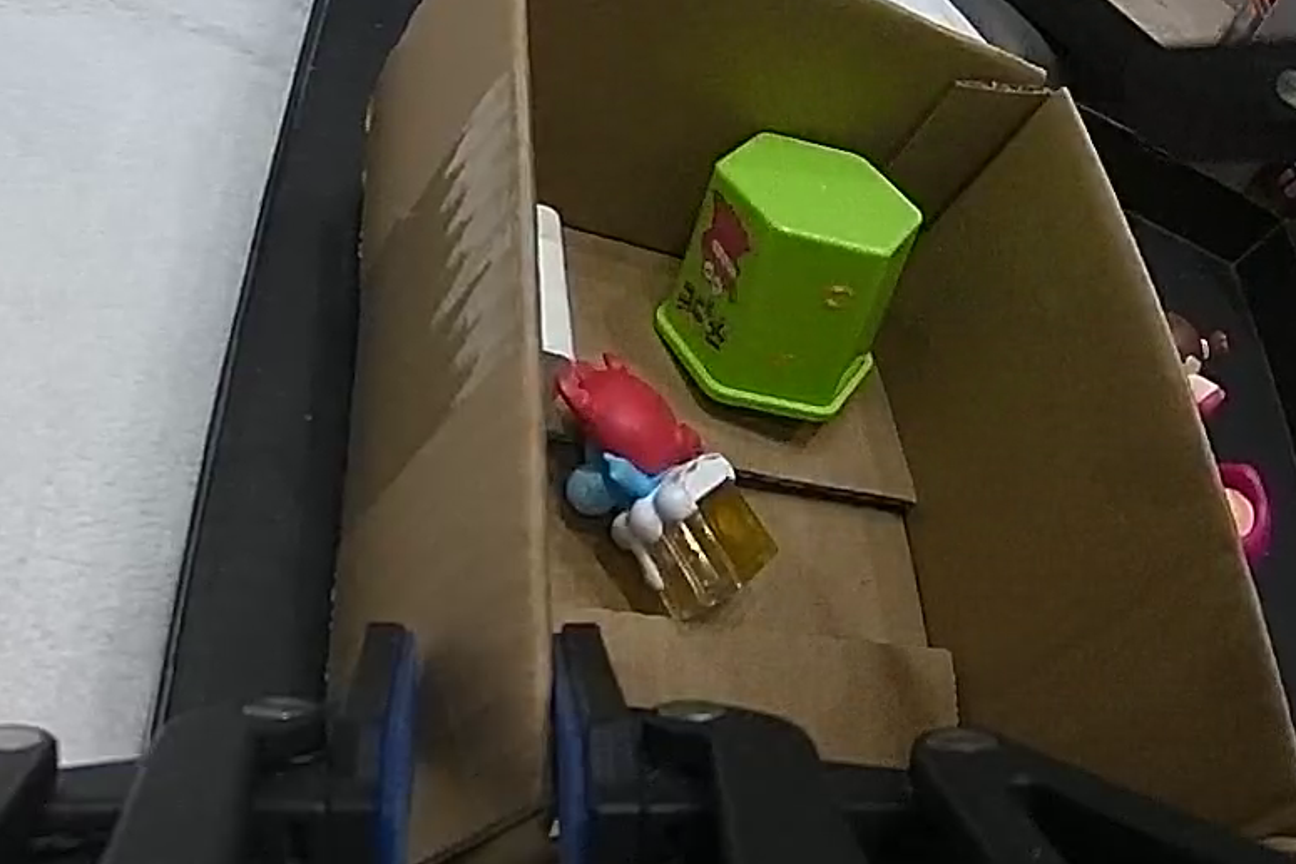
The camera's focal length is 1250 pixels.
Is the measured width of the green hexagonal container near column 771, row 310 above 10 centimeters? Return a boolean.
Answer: False
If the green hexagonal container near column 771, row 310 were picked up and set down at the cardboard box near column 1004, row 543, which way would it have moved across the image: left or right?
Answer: right
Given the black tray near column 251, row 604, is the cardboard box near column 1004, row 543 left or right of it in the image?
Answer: right
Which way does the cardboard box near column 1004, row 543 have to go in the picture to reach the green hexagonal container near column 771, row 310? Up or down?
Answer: up
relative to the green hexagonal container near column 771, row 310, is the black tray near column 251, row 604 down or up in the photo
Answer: down
